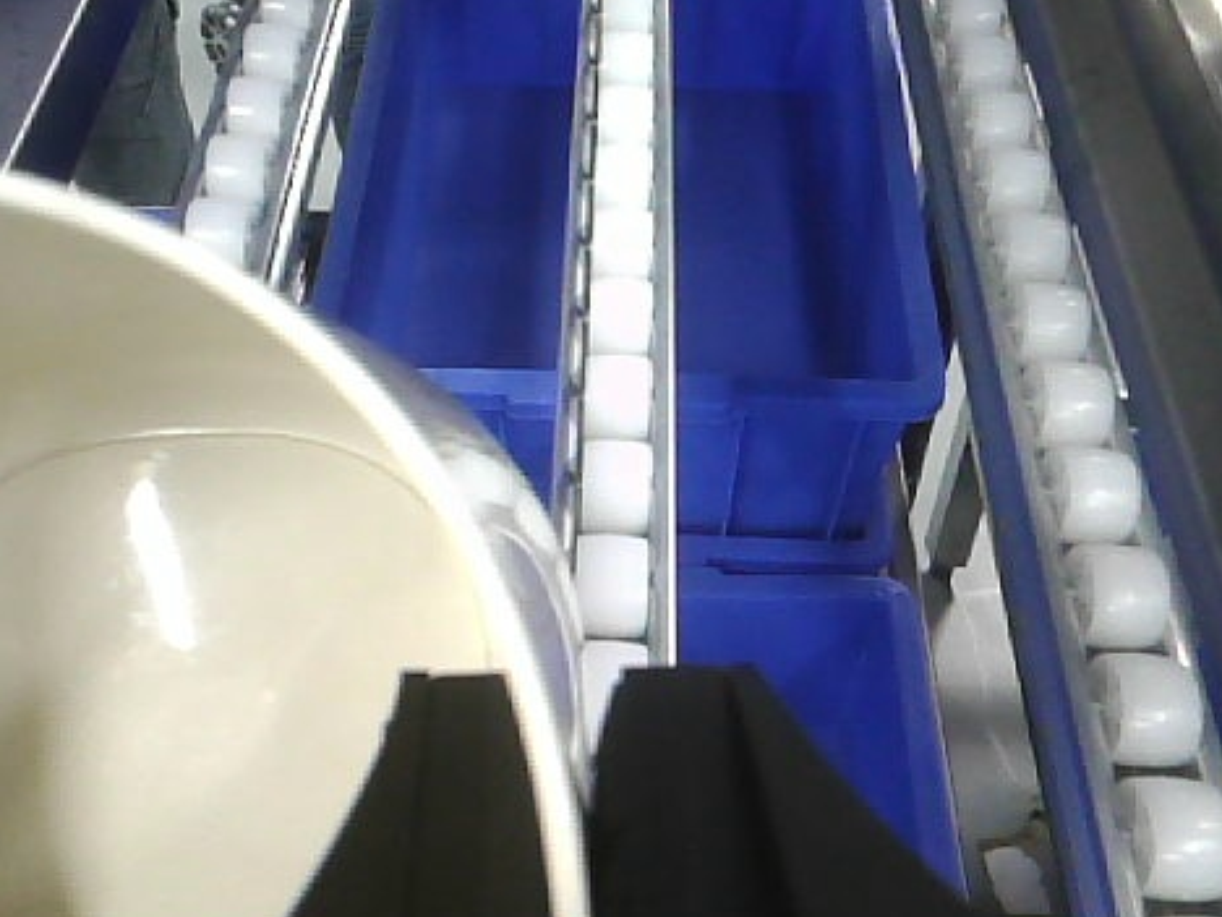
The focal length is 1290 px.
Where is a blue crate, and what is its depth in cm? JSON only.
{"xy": [813, 348], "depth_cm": 87.6}
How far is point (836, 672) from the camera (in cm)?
79.4
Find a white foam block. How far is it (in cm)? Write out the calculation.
Pixel: (1147, 698)
Edge pixels: (1147, 654), (1147, 766)
Span in pixels = 766 - 654 = 112 px
True span: about 3.1 cm
Depth = focal length * true span / span in pixels = 1290 * 3.1 / 112 = 35.7 cm
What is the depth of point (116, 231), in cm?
12.4
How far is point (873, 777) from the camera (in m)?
0.74
